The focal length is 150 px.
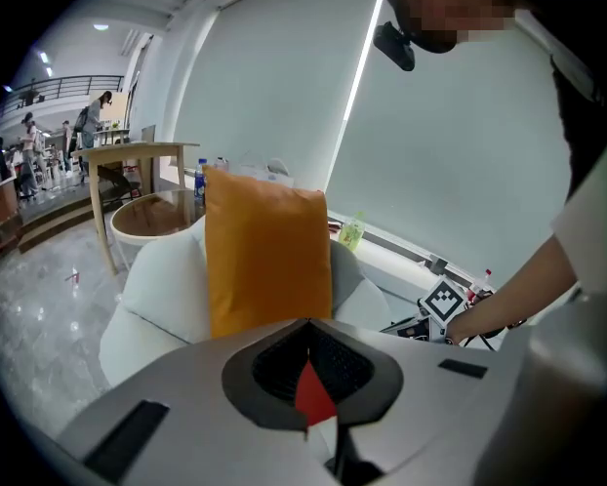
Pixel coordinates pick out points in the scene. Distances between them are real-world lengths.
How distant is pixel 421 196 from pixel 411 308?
0.60 m

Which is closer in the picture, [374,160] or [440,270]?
[374,160]

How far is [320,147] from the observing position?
0.76 meters

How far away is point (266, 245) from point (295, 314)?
19.9 centimetres

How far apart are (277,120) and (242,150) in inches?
13.40

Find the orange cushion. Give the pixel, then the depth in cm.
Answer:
[266, 252], 33.1 cm

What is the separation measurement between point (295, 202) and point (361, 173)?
1.704ft

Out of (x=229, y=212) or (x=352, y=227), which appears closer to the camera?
(x=229, y=212)

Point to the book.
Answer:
(313,388)

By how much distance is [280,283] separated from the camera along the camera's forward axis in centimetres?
34.9

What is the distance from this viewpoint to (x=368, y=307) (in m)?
0.53

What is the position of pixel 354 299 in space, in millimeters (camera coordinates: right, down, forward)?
(208, 229, 563)

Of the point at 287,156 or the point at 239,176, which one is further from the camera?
the point at 287,156

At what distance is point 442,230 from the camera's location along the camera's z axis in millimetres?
634

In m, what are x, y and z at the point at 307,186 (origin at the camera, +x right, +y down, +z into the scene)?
(0.027, -0.351, 0.893)

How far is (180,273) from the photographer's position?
30.2cm

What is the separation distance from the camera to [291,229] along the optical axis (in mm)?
372

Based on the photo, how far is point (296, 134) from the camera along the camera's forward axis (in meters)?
0.77

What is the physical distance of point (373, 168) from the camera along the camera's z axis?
26.55 inches
